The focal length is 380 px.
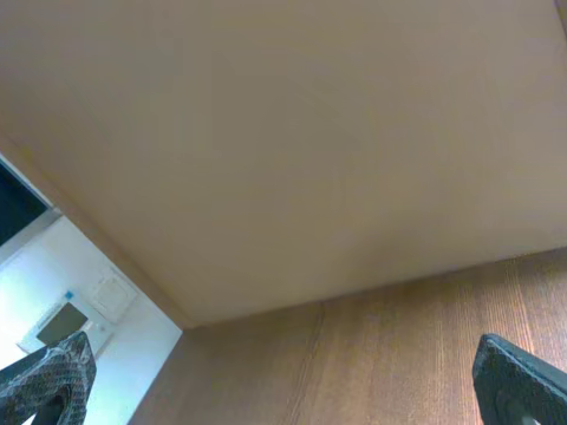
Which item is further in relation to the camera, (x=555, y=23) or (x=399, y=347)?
(x=399, y=347)

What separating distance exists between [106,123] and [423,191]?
500 millimetres

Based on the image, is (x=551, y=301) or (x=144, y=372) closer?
(x=551, y=301)

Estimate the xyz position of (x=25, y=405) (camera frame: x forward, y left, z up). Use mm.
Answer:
(71, 48, -36)

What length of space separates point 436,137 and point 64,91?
56.9 cm

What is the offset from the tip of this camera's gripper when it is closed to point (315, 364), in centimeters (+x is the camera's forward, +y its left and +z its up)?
(47.1, -4.8, -19.0)

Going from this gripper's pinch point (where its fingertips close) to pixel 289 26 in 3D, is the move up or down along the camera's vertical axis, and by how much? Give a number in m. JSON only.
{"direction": "up", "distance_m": 0.247}

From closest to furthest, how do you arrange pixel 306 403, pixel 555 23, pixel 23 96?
pixel 555 23, pixel 306 403, pixel 23 96

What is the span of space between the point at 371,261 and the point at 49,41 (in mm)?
590

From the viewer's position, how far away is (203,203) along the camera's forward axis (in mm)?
651

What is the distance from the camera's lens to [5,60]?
62.0 centimetres

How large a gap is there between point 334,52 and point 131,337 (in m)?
0.692

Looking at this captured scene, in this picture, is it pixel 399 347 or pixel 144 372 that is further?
pixel 144 372

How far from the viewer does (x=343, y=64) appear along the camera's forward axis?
440mm

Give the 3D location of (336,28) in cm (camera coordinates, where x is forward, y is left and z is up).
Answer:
(42.1, -5.8, 20.3)

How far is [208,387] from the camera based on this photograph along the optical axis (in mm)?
674

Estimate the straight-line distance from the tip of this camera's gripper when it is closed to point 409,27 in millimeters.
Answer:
399

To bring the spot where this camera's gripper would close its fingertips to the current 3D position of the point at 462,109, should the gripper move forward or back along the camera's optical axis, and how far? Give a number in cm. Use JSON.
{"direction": "forward", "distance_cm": 32.9}

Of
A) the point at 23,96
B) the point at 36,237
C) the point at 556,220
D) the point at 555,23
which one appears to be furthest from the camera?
the point at 36,237

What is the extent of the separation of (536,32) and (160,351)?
0.855 metres

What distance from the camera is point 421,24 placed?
391 millimetres

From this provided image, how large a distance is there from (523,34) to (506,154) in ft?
0.418

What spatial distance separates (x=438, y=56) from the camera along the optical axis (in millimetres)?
402

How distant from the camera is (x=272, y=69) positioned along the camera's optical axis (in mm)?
473

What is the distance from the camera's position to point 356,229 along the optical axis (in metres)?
0.571

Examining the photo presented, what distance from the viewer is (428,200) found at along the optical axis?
0.502 m

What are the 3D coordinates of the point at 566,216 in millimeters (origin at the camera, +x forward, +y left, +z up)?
(449, -334, -5)
